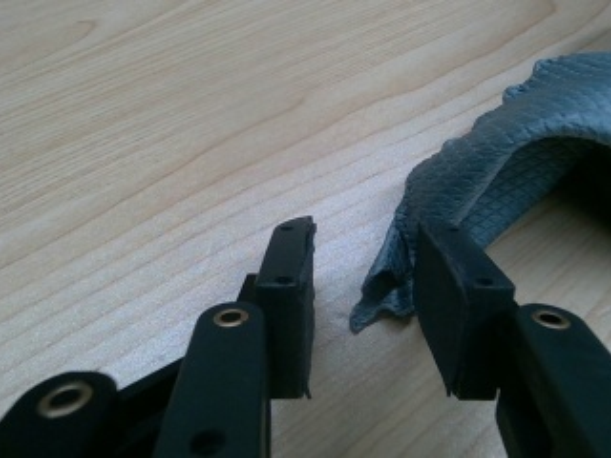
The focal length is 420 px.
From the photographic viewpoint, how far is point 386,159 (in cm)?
13.7

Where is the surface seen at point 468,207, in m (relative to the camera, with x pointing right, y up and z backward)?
(0.037, 0.005, -0.092)

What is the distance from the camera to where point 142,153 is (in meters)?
0.142

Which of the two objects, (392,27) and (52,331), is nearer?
(52,331)

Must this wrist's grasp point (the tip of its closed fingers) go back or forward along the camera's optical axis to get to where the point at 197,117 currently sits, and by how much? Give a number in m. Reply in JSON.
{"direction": "forward", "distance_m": 0.038}

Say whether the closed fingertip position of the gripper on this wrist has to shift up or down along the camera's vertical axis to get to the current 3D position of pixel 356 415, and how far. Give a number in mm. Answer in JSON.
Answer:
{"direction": "down", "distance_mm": 36}

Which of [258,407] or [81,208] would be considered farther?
[81,208]

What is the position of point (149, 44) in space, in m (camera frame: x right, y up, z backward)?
(-0.065, 0.077, -0.175)

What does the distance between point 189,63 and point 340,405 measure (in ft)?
0.457

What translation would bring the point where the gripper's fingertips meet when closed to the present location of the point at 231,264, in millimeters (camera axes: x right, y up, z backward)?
(-36, -2, -6)

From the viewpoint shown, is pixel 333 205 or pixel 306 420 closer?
pixel 306 420

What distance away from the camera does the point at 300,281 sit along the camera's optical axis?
0.239ft

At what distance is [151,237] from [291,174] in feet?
0.153

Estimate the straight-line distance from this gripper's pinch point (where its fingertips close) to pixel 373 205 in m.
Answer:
0.021

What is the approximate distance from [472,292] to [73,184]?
12.6 cm

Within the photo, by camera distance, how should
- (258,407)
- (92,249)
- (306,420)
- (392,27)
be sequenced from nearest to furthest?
(258,407), (306,420), (92,249), (392,27)

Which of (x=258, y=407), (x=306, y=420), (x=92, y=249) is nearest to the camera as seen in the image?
(x=258, y=407)

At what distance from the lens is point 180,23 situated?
0.597 ft

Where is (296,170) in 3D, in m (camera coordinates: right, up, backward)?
(-0.003, 0.019, -0.136)

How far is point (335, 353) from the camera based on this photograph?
0.340ft

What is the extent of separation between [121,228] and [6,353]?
42mm

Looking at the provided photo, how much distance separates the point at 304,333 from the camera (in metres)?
0.073

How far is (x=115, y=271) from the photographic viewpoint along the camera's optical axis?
4.67 inches

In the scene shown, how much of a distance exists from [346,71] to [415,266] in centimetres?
10.0

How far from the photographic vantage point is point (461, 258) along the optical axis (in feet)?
0.242

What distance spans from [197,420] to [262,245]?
0.075m

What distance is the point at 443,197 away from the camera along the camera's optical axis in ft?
0.303
